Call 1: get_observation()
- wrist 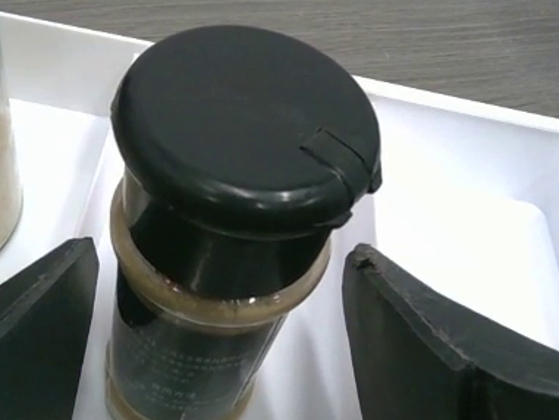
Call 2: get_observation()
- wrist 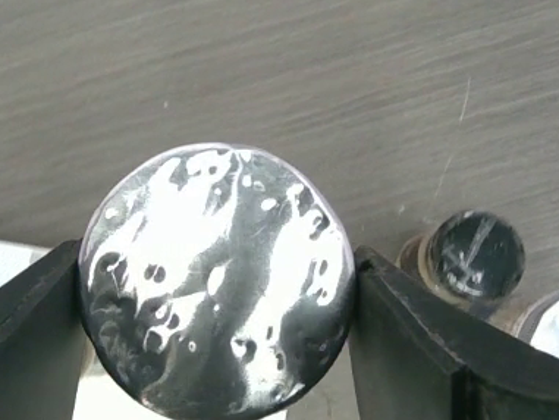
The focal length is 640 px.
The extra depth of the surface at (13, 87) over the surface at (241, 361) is 0.291 m.
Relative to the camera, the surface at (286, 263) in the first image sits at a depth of 0.100 m.
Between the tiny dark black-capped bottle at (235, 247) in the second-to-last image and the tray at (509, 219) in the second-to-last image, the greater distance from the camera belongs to the tray.
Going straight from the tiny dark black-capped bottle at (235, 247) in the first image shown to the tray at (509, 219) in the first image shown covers 0.175 m.
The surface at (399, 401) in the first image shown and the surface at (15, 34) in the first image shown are 0.165 m apart.
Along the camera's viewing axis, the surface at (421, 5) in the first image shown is 0.323 m out.
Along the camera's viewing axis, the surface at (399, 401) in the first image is 0.105 m out.
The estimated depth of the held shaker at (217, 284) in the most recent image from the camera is 0.128 m.
